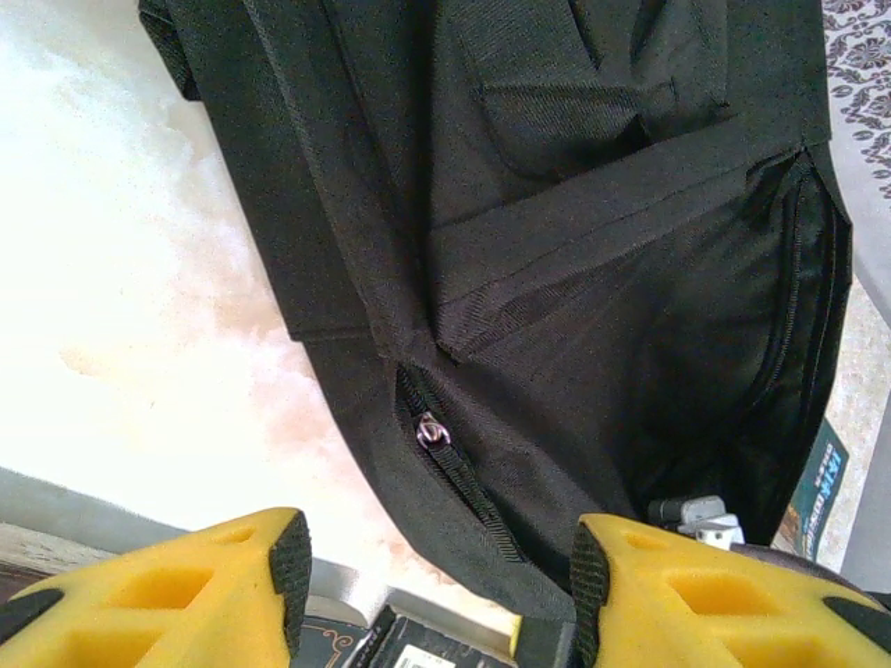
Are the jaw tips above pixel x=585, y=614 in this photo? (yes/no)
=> yes
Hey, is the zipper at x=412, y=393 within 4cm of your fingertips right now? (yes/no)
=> no
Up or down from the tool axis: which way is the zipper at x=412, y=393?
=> down
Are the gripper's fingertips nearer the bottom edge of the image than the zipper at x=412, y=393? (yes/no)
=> yes
